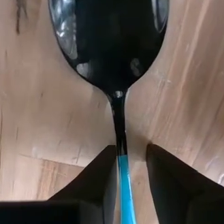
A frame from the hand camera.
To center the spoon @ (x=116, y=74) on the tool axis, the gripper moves 0.8 cm left and 4.0 cm up.
